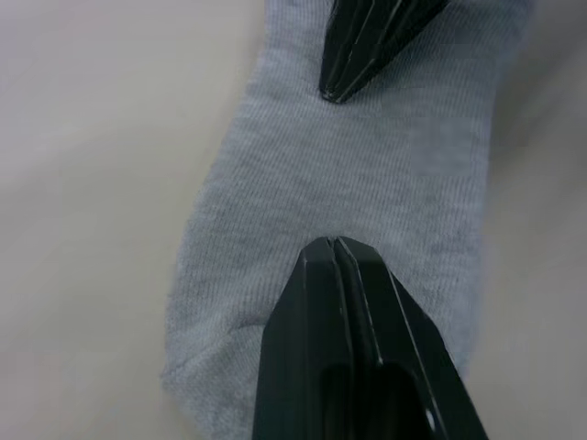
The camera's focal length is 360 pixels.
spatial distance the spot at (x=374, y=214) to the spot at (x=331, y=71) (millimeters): 45
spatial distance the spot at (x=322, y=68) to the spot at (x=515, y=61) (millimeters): 63
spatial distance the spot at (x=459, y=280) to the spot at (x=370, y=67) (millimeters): 65
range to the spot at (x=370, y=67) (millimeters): 106
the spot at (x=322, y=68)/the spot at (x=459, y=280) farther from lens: spot at (x=322, y=68)
